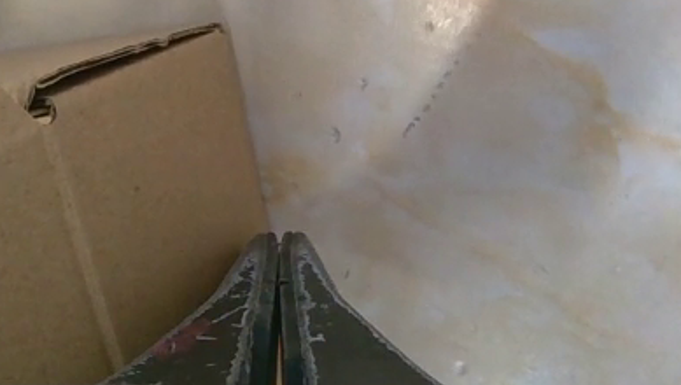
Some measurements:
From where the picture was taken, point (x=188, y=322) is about 3.9 inches away.
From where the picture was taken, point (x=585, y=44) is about 4.8 inches away.
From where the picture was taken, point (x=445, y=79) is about 5.2 inches away.
